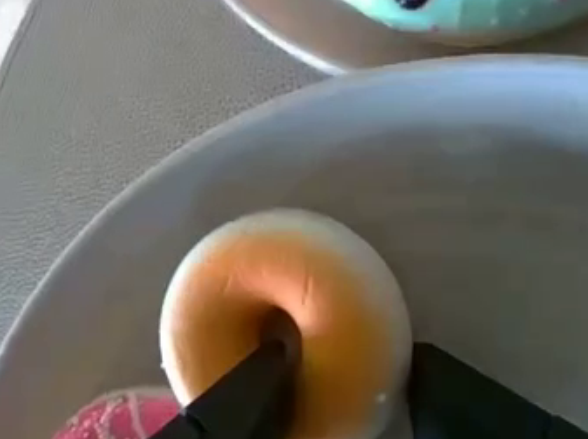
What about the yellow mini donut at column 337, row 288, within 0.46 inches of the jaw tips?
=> no
